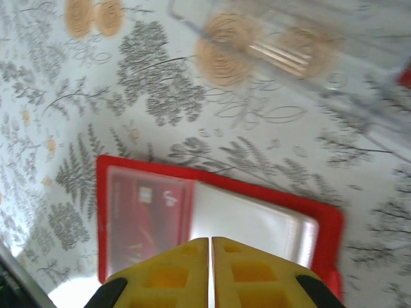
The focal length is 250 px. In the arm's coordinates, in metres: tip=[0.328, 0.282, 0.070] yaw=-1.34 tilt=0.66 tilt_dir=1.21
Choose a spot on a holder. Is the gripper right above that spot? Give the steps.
Holder: pixel (257, 224)
Going straight down, the gripper lands at: (258, 213)
Error right in the picture ≈ -0.002 m
Error up in the picture ≈ -0.007 m
Picture right, in the arm's axes = (cos(yaw), sin(yaw)) = (cos(-1.34), sin(-1.34)) = (0.229, -0.973)
Picture up, in the arm's axes = (-sin(yaw), cos(yaw)) = (0.973, 0.229)
Move = error right · picture right + error up · picture up = -0.002 · (0.229, -0.973) + (-0.007) · (0.973, 0.229) = (-0.007, 0.000) m
Goal = tip + move = (0.328, 0.282) + (-0.007, 0.000) = (0.321, 0.282) m
Distance to move = √((-0.007)² + 0.000²) = 0.007 m
Lined up (within 0.02 m)? 0.007 < 0.02, so yes
